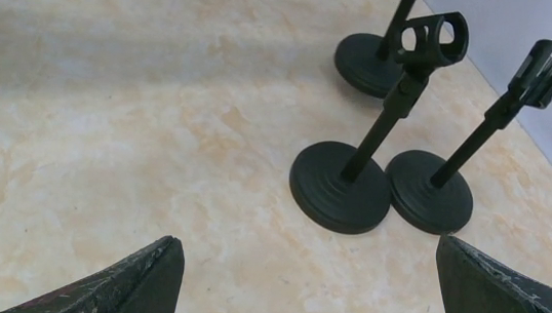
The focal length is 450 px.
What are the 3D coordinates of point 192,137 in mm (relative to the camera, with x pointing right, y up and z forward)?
(-82, 19, 460)

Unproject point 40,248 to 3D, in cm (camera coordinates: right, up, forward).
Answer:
(-17.7, -7.0, 34.9)

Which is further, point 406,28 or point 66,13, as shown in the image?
point 66,13

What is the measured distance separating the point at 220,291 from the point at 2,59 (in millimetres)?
309

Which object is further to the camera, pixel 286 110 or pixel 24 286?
pixel 286 110

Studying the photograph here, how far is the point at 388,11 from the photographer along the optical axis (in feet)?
2.485

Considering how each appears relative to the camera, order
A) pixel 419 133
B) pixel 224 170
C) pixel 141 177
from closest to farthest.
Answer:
pixel 141 177
pixel 224 170
pixel 419 133

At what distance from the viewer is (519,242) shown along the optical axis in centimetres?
49.8

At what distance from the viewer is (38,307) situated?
90 millimetres

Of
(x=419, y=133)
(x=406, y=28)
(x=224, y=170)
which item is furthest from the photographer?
(x=419, y=133)

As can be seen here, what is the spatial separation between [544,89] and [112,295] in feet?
1.228

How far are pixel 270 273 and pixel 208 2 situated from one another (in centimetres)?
39.0

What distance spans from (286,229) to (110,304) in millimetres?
328

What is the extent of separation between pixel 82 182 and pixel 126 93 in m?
0.115

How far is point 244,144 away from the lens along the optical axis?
0.474 metres

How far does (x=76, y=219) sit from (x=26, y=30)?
0.233 m

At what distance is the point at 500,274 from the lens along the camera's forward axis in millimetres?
100

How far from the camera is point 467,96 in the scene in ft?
2.191

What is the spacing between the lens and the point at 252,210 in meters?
0.423

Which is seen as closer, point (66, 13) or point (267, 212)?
point (267, 212)

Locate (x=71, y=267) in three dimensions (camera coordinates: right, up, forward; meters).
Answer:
(-0.153, -0.084, 0.346)

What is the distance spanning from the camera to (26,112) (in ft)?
1.395

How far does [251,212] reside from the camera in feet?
1.384
